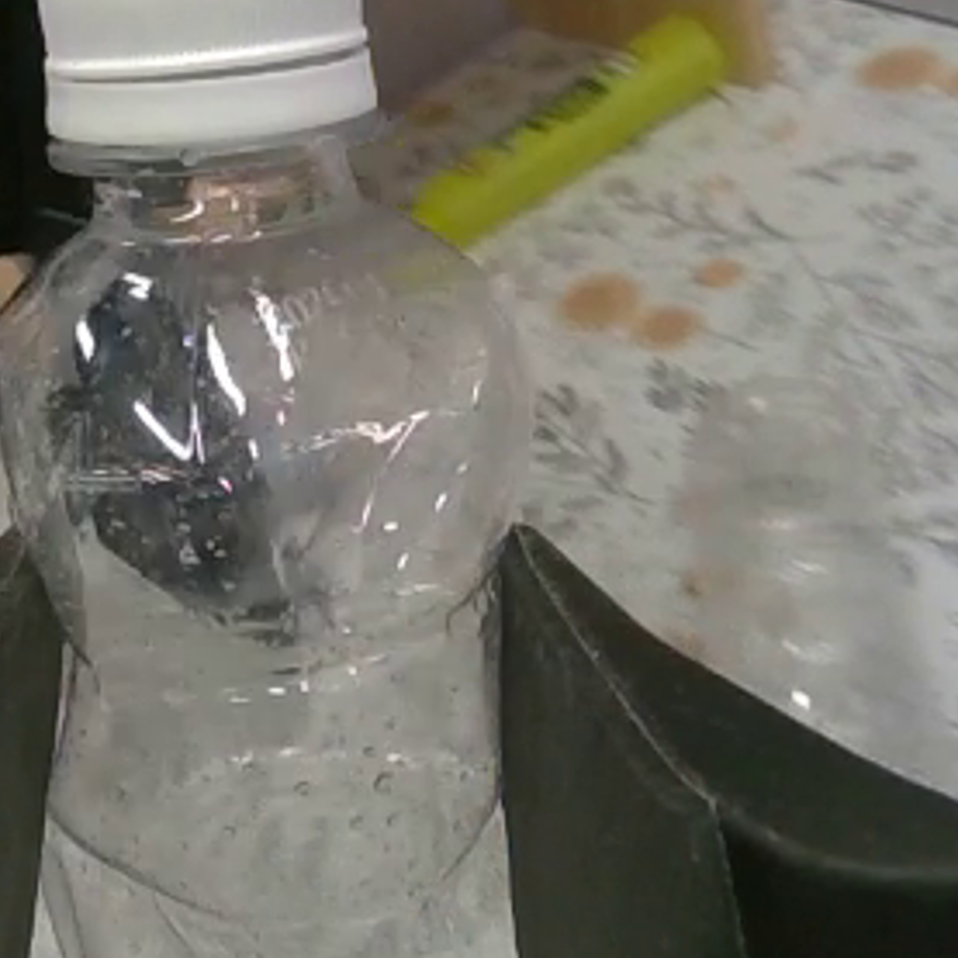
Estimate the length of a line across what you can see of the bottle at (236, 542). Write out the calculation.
Real size ≈ 4.4 cm
Opposite edges: (31, 545), (498, 539)
Apparent size = √((498 − 31)² + (545 − 539)²) = 467 px
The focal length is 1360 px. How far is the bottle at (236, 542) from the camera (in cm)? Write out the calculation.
Distance = focal length × real size ÷ apparent size = 1360 × 4.4 ÷ 467 = 12.8 cm
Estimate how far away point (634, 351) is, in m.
0.592
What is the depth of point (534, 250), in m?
0.671
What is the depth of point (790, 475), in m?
0.510
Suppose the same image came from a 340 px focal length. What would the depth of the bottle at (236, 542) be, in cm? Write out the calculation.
Distance = focal length × real size ÷ apparent size = 340 × 4.4 ÷ 467 = 3.2 cm
